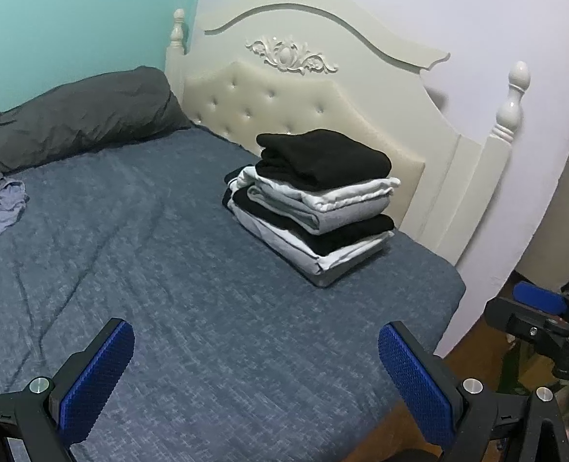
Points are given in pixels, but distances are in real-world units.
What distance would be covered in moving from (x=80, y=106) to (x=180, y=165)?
1.501ft

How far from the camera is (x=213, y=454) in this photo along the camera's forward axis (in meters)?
0.300

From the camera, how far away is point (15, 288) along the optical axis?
0.400 metres

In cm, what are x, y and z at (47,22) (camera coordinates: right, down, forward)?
(-91.7, -85.2, 70.0)

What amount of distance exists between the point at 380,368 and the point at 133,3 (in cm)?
156.3

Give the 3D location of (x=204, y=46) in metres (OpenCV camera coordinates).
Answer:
(-0.316, -0.777, 1.071)

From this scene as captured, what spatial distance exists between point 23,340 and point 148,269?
29.4 centimetres

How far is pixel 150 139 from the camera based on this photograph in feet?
3.486

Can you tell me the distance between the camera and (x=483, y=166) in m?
0.624

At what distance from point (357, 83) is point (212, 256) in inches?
24.11

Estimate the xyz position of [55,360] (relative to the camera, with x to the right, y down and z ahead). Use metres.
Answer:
(-0.352, 0.204, 0.340)

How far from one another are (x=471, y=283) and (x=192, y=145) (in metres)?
1.083

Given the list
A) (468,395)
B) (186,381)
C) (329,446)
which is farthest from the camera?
(186,381)

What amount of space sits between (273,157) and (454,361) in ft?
3.897

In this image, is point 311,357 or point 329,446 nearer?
point 329,446

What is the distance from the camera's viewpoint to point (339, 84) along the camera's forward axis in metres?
0.807

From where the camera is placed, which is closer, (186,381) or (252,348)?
(186,381)

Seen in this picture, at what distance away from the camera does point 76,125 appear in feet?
2.703

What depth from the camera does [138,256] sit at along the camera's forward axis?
584 mm

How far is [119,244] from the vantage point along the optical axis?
1.948ft

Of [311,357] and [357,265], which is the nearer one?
[311,357]

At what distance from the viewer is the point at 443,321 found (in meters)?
0.584

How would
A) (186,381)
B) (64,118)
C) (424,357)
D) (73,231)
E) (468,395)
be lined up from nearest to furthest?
1. (468,395)
2. (424,357)
3. (186,381)
4. (73,231)
5. (64,118)
